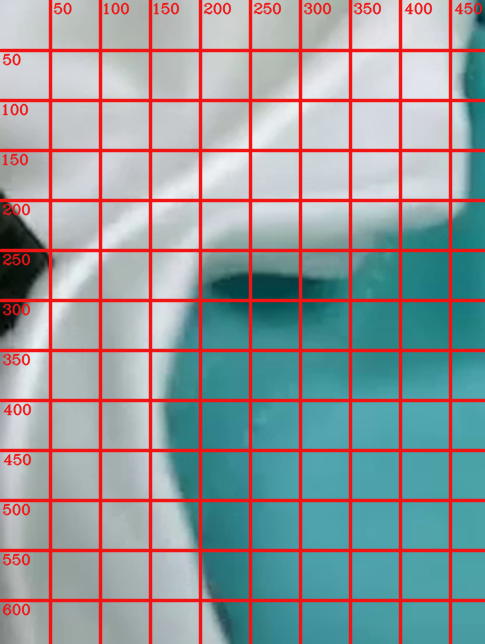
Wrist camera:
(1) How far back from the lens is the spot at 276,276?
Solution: The depth is 13.5 centimeters.
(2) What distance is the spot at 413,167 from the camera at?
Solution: Somewhere near 13.2 centimeters.
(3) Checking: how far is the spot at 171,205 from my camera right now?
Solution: It's 13.0 centimeters away.
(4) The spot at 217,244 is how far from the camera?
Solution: Depth: 12.9 centimeters.
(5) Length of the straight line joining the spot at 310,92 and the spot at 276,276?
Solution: Looks like 2.3 centimeters.
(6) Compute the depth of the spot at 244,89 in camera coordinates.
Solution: I'd estimate 13.8 centimeters.
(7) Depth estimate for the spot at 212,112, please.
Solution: Roughly 13.8 centimeters from the viewpoint.
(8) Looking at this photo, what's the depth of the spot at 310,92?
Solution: 13.4 centimeters from the camera.
